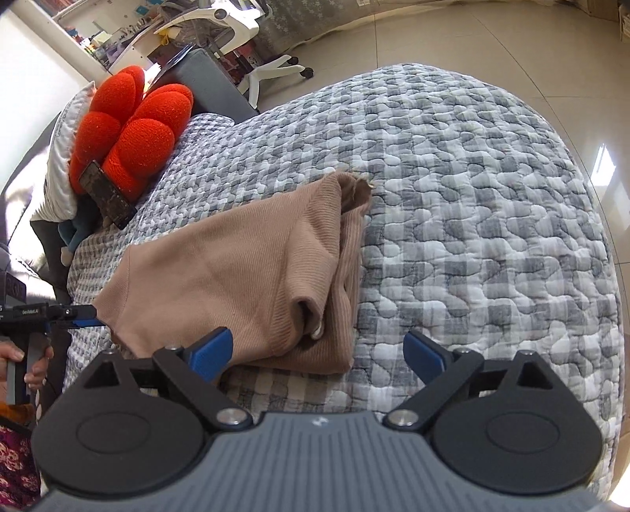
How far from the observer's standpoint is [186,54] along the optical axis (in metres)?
0.631

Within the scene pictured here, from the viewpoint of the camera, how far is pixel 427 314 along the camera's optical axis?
0.605ft

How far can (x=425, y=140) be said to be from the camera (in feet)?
0.833

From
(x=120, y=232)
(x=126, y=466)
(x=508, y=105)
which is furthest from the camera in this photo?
(x=120, y=232)

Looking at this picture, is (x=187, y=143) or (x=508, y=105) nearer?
(x=508, y=105)

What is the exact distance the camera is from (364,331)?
7.79 inches

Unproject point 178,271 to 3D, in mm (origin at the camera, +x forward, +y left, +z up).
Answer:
(293, 151, -11)

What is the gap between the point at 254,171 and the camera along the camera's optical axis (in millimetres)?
354

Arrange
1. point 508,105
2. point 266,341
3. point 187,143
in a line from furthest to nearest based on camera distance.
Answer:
point 187,143 → point 508,105 → point 266,341

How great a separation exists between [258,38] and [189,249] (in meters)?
1.933

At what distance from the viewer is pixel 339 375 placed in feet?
0.626

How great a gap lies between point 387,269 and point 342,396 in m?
0.096

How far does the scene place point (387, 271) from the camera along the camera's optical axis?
0.210m

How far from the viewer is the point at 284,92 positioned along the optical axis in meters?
1.314

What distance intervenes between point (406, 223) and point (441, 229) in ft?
0.095

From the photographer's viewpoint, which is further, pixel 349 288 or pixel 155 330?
pixel 155 330

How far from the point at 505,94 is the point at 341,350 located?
1.062 feet

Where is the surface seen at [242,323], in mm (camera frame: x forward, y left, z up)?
(211, 56, -46)

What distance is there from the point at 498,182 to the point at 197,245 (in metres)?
0.293

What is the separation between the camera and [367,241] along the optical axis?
0.748 feet

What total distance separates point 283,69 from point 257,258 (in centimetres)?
145.8

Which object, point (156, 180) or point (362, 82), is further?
point (156, 180)

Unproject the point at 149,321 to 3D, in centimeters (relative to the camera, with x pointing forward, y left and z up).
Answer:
(28.0, 18.5, -6.6)
